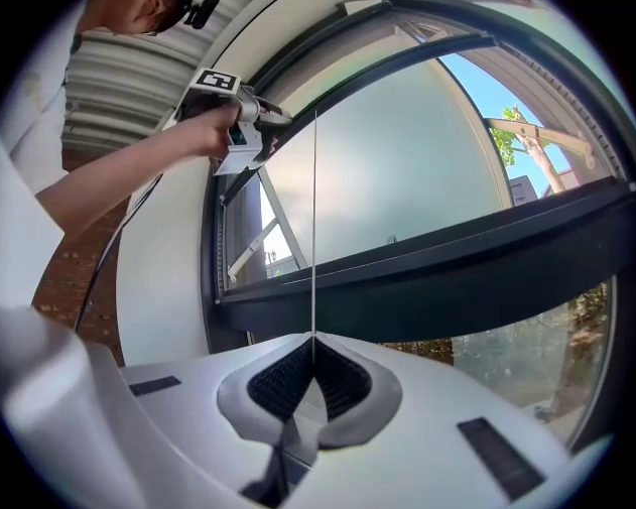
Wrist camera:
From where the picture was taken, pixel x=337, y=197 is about 532 millimetres away.
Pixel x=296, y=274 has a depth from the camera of 229 millimetres.
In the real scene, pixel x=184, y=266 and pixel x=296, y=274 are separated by 415 millimetres, point to point.
